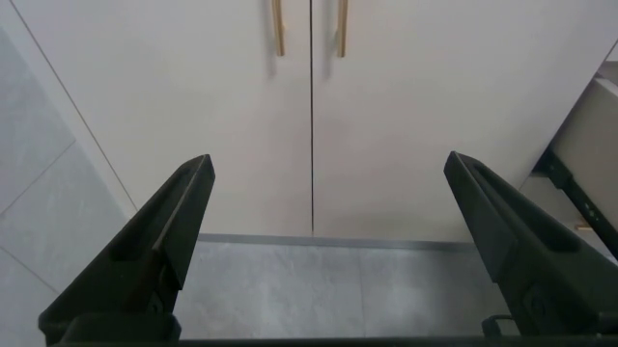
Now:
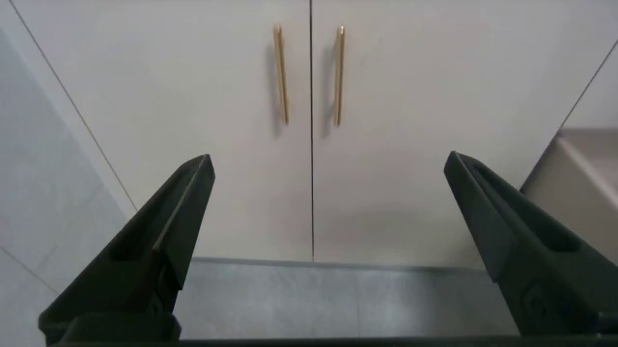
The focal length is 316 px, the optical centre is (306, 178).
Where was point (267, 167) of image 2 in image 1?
[261, 119]
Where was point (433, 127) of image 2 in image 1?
[450, 66]
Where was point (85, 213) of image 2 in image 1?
[56, 173]
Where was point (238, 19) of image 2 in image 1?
out of view
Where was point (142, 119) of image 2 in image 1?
[118, 59]
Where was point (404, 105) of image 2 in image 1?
[418, 37]
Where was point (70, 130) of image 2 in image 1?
[36, 75]
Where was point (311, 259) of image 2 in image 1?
[310, 234]
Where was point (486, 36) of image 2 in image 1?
out of view
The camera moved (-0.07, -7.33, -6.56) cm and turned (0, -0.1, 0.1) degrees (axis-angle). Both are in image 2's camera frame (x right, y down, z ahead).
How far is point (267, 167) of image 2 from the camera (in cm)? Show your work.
Match in image 1: (261, 119)
Lens distortion: small
Corrected for the turn = (261, 119) rotated by (0, 0.1, -0.1) degrees = (261, 119)
Parallax in y = 119 − 167 = -48 px
Pixels from centre = 119 − 178 = -59 px
Depth = (focal length × move down − pixels from centre × move ahead) ÷ parallax = (316 × (-7.33) − (-59) × (-6.56)) ÷ (-48) = (-2316.28 − 387.04) ÷ (-48) = -2703.32 ÷ (-48) = 56.3 cm
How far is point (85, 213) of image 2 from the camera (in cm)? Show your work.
Match in image 1: (56, 173)
Lens distortion: small
Corrected for the turn = (56, 173) rotated by (0, 0.1, -0.1) degrees = (57, 173)
Parallax in y = 173 − 213 = -40 px
Pixels from centre = 173 − 178 = -5 px
Depth = (focal length × move down − pixels from centre × move ahead) ÷ parallax = (316 × (-7.33) − (-5) × (-6.56)) ÷ (-40) = (-2316.28 − 32.8) ÷ (-40) = -2349.08 ÷ (-40) = 58.7 cm
